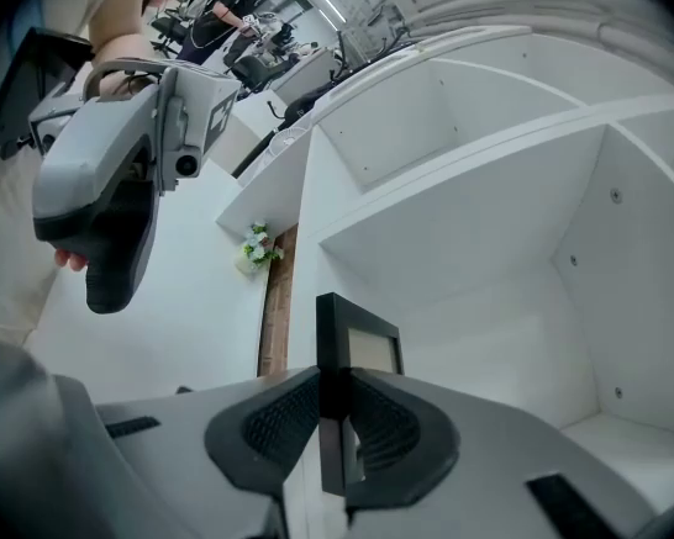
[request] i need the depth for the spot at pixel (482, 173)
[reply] From where the picture was taken, the spot at pixel (482, 173) is about 10.5 centimeters away.
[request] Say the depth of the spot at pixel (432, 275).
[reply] Looking through the camera, the spot at pixel (432, 275) is about 22.8 centimeters away.
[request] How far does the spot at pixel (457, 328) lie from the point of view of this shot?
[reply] Relative to the camera, the spot at pixel (457, 328) sits at a depth of 26.4 centimeters.
